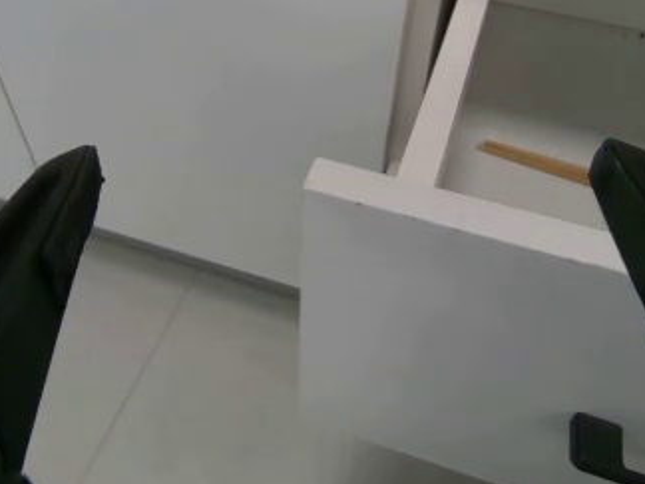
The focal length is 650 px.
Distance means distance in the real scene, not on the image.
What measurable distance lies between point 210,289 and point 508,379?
1.724 ft

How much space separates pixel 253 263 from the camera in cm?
68.4

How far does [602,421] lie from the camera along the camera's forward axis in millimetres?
302

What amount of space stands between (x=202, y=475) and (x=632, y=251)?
62.0 cm

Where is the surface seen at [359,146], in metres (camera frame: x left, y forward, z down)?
(-0.028, 0.521, -0.078)

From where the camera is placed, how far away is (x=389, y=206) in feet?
0.790

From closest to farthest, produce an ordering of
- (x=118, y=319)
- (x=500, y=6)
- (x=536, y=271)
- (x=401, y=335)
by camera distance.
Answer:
1. (x=536, y=271)
2. (x=401, y=335)
3. (x=500, y=6)
4. (x=118, y=319)

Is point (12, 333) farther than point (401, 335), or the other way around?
point (401, 335)

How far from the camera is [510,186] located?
0.467 meters

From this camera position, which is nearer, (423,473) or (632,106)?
(632,106)

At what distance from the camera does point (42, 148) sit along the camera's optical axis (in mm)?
652

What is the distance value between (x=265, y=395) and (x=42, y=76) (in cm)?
39.3

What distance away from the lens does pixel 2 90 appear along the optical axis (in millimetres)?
603

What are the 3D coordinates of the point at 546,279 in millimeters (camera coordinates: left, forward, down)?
(-82, 242, 14)

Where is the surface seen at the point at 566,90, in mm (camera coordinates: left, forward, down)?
(-199, 531, -125)

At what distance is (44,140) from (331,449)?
43.0cm

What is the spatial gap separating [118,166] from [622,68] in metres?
0.474

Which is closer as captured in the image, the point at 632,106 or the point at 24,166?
the point at 632,106

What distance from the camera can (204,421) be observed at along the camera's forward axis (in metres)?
0.693

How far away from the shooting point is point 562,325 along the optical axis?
0.851ft

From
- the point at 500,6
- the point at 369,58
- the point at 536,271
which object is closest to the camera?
the point at 536,271

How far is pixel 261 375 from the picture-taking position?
0.720 m

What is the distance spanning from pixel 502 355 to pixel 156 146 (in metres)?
0.410
